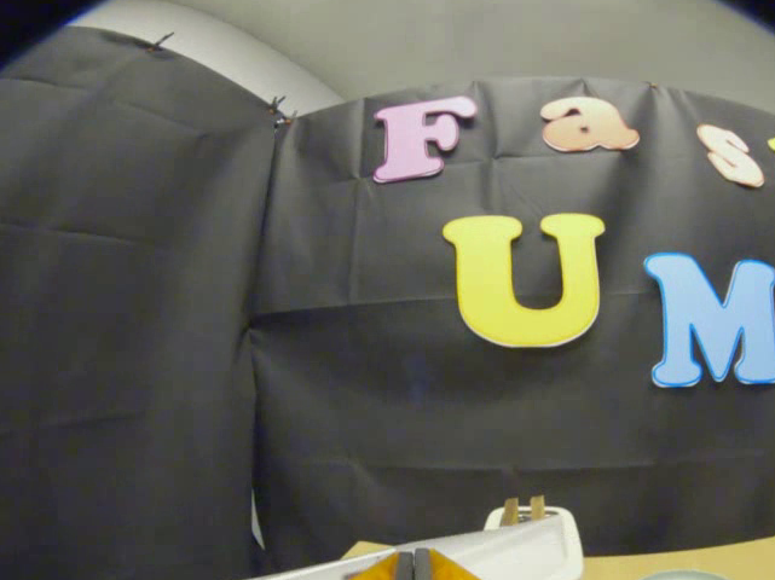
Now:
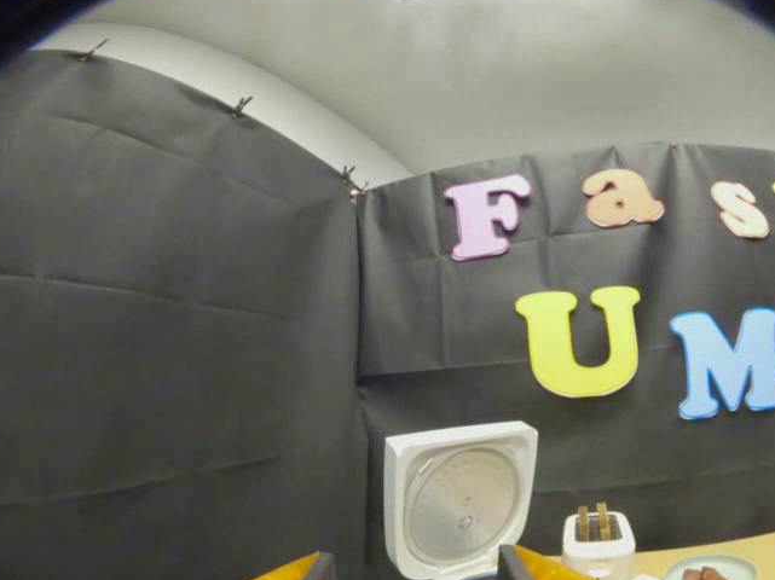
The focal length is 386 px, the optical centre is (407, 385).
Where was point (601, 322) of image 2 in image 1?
[552, 254]
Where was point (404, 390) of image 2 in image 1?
[305, 334]
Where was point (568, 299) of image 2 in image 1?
[511, 225]
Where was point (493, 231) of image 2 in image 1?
[426, 151]
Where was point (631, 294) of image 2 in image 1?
[593, 224]
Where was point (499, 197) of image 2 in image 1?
[438, 118]
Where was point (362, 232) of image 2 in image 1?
[277, 159]
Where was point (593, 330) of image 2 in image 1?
[541, 263]
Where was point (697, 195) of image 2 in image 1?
[679, 132]
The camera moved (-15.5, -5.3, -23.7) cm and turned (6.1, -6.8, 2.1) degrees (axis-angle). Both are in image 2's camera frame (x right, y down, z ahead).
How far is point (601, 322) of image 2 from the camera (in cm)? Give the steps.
In image 1: (552, 254)
Lens distortion: too large to triangulate
Estimated depth ≈ 99.1 cm
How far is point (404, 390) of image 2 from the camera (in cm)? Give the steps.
In image 1: (305, 334)
Lens distortion: too large to triangulate
Estimated depth ≈ 125.8 cm
